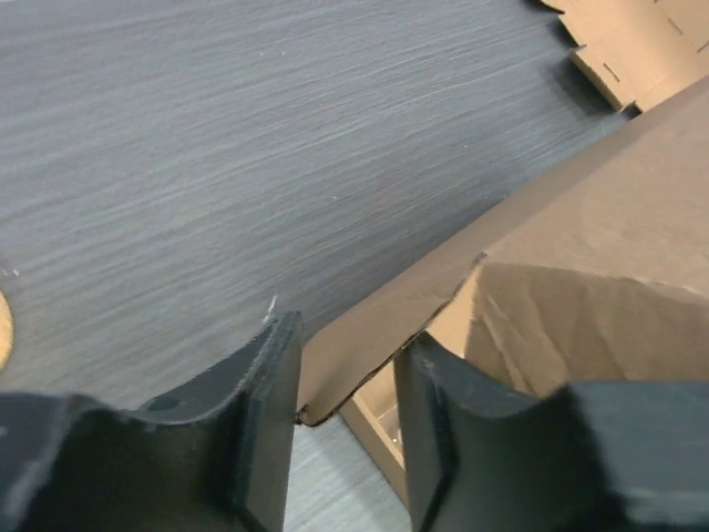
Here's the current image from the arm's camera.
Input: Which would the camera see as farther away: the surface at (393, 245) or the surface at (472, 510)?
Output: the surface at (393, 245)
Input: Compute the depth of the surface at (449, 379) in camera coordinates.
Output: 87 mm
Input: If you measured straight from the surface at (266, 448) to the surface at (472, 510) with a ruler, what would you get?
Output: 44 mm
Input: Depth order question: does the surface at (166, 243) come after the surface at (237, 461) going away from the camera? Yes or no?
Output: yes
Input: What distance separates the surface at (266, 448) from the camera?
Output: 90 mm
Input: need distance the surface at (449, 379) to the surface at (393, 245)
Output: 296 mm
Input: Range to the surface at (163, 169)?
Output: 344 mm
